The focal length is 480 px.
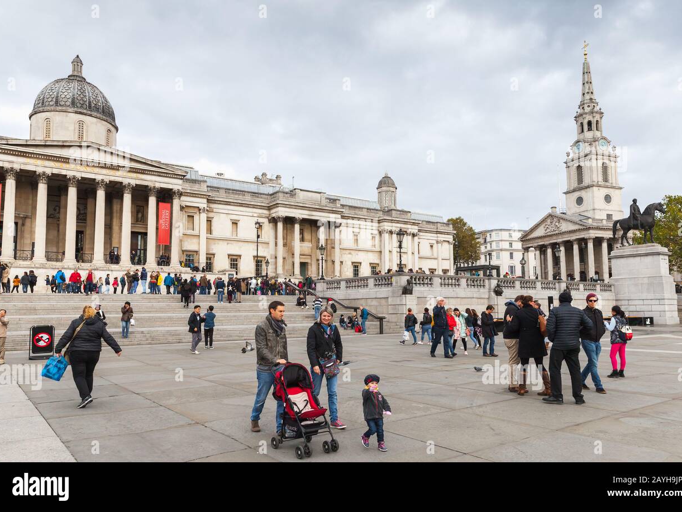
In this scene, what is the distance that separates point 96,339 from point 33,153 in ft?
133

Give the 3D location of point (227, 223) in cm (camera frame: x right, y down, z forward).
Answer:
(-1346, -380, 5750)

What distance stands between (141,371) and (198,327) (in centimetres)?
450

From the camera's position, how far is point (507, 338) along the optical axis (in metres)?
9.36

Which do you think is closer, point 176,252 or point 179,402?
point 179,402

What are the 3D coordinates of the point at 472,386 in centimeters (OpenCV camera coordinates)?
(270, 267, 988)

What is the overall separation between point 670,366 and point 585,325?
228 inches

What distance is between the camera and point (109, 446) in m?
5.81

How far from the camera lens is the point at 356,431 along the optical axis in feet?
21.4

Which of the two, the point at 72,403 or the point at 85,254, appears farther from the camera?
the point at 85,254

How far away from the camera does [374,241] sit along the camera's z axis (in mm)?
69255

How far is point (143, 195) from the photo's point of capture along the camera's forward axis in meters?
50.0

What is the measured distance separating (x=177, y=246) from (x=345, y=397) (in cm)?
4226

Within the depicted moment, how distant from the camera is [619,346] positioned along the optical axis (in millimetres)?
10591

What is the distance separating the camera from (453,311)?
18211mm

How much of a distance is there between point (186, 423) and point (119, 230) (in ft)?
151

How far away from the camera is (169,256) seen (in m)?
50.1

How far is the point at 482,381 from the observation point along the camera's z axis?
1055 centimetres

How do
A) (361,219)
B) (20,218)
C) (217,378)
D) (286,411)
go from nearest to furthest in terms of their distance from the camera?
(286,411) < (217,378) < (20,218) < (361,219)

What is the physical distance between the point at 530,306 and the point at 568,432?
3155 mm

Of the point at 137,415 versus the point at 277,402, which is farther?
the point at 137,415

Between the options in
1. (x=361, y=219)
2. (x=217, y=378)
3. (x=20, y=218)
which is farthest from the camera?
(x=361, y=219)

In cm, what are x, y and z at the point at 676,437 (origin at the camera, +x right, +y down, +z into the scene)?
(410, 222, 587)
